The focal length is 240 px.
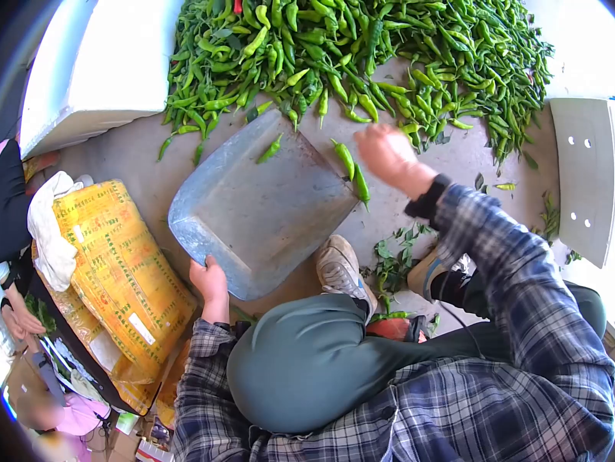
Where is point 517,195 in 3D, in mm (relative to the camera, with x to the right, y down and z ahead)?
(591, -110, 468)

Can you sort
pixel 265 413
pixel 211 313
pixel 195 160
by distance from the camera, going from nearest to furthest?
1. pixel 265 413
2. pixel 211 313
3. pixel 195 160

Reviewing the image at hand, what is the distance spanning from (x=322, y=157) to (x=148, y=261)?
502 millimetres

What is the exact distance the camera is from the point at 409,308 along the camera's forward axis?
1.973 feet

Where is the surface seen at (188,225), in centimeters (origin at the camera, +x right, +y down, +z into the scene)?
(-26.9, -1.5, 48.3)

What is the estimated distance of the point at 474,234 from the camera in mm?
248

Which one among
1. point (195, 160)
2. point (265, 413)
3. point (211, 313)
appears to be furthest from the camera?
point (195, 160)

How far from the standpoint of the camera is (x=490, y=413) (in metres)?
0.094

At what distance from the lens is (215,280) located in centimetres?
41.0

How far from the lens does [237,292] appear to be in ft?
1.536

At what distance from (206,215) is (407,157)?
1.519 ft

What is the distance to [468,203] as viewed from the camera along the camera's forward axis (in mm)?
256

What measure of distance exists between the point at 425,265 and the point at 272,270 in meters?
0.369

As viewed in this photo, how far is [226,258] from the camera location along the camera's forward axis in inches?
20.72

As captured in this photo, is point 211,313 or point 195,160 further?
point 195,160

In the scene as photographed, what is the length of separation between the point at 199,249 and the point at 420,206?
43.0cm

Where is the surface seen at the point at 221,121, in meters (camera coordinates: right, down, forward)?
(-0.192, -0.238, 0.453)

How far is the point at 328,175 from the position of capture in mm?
489

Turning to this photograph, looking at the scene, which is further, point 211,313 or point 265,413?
point 211,313

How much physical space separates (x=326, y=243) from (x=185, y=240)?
0.302 m

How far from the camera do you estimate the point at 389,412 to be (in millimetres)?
139

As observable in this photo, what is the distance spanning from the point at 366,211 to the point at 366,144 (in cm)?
18.8
